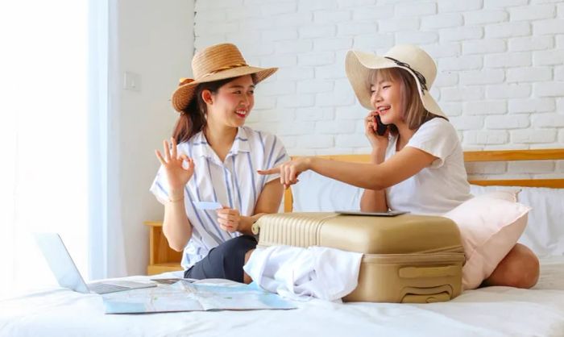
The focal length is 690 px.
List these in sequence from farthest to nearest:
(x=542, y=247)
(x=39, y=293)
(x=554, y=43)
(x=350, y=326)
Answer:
(x=554, y=43), (x=542, y=247), (x=39, y=293), (x=350, y=326)

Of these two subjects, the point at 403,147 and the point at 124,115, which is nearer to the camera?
the point at 403,147

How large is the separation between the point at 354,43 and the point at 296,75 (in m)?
0.33

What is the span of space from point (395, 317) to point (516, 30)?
2166mm

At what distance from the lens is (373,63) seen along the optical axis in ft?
6.32

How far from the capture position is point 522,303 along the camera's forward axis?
4.39 feet

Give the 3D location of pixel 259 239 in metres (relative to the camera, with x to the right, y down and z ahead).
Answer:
(-0.06, 0.18, 1.74)

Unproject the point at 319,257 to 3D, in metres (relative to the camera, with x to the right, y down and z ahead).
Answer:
(0.08, 0.18, 1.39)

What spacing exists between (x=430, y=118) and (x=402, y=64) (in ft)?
0.57

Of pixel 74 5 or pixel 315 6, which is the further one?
pixel 315 6

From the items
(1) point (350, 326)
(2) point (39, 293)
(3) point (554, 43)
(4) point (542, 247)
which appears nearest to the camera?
(1) point (350, 326)

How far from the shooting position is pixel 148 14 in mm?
3338

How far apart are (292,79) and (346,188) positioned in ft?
2.69

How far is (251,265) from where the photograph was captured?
1.59 m

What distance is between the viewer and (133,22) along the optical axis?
3.21 metres

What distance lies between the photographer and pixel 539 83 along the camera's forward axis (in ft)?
9.77

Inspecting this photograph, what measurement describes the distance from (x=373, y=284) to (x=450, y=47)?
2.00 m

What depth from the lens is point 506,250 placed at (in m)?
1.62

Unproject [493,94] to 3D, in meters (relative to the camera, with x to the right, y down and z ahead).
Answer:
(0.93, -0.33, 3.05)

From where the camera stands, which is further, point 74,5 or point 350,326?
point 74,5

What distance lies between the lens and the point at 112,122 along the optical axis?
115 inches

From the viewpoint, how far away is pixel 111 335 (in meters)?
1.17

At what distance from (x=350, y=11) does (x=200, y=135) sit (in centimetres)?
152
